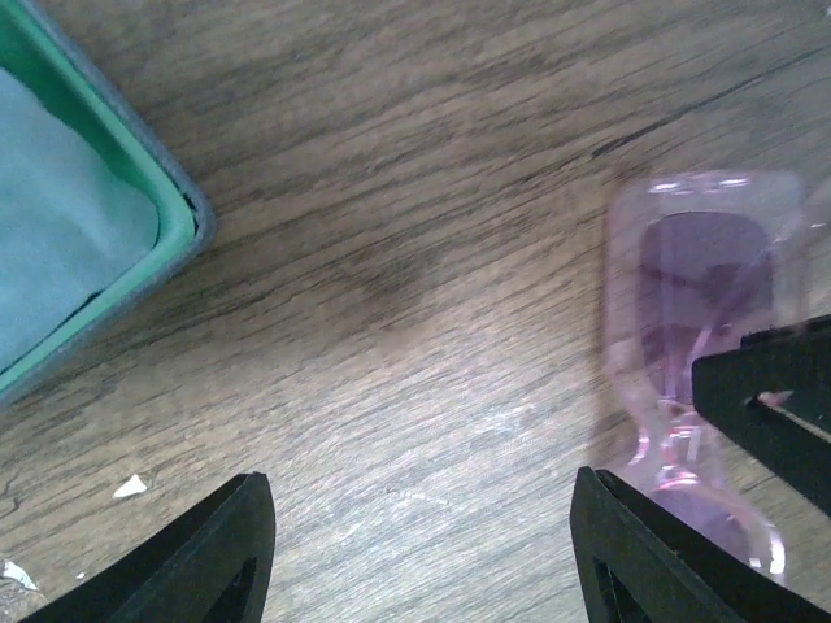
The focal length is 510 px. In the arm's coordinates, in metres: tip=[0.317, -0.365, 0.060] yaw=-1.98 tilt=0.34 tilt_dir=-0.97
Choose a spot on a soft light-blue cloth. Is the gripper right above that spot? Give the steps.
Soft light-blue cloth: at (75, 226)
Going straight down, the gripper lands at: (391, 415)
Error right in the picture: about -0.072 m
Error up in the picture: about 0.053 m
Picture right, in the arm's axes = (cos(yaw), sin(yaw)) = (cos(-1.98), sin(-1.98)) = (-0.398, -0.917)
Picture up, in the arm's axes = (-sin(yaw), cos(yaw)) = (0.917, -0.398)
Move = error right * picture right + error up * picture up = -0.072 * (-0.398, -0.917) + 0.053 * (0.917, -0.398) = (0.077, 0.045) m
Target = tip + move = (0.317, -0.365) + (0.077, 0.045) = (0.394, -0.320) m
Distance to move = sqrt(0.077^2 + 0.045^2) = 0.089 m
Lined up (within 0.02 m)? 0.089 >= 0.02, so no
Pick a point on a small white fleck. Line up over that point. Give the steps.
Small white fleck: at (134, 487)
Going straight down, the gripper lands at: (391, 415)
Error right in the picture: about -0.068 m
Error up in the picture: about -0.016 m
Picture right, in the arm's axes = (cos(yaw), sin(yaw)) = (cos(-1.98), sin(-1.98)) = (-0.398, -0.917)
Picture up, in the arm's axes = (-sin(yaw), cos(yaw)) = (0.917, -0.398)
Move = error right * picture right + error up * picture up = -0.068 * (-0.398, -0.917) + (-0.016) * (0.917, -0.398) = (0.012, 0.069) m
Target = tip + move = (0.317, -0.365) + (0.012, 0.069) = (0.329, -0.296) m
Distance to move = sqrt(0.012^2 + 0.069^2) = 0.070 m
Lined up to begin with (within 0.02 m)? 0.070 >= 0.02, so no
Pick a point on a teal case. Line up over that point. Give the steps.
Teal case: at (39, 55)
Going straight down, the gripper lands at: (391, 415)
Error right in the picture: about -0.070 m
Error up in the picture: about 0.085 m
Picture right, in the arm's axes = (cos(yaw), sin(yaw)) = (cos(-1.98), sin(-1.98)) = (-0.398, -0.917)
Picture up, in the arm's axes = (-sin(yaw), cos(yaw)) = (0.917, -0.398)
Move = error right * picture right + error up * picture up = -0.070 * (-0.398, -0.917) + 0.085 * (0.917, -0.398) = (0.106, 0.030) m
Target = tip + move = (0.317, -0.365) + (0.106, 0.030) = (0.423, -0.335) m
Distance to move = sqrt(0.106^2 + 0.030^2) = 0.110 m
Lined up to begin with (within 0.02 m)? 0.110 >= 0.02, so no
